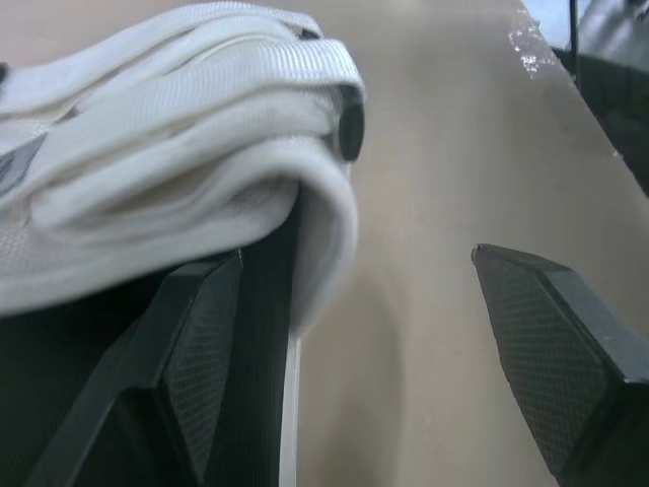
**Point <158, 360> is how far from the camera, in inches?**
The camera sees point <158, 360> at a depth of 2.3in.

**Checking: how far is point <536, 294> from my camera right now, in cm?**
Point <536, 294> has a depth from the camera of 7.2cm.

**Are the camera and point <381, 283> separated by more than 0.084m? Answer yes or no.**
Yes.

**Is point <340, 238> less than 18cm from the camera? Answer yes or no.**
Yes.

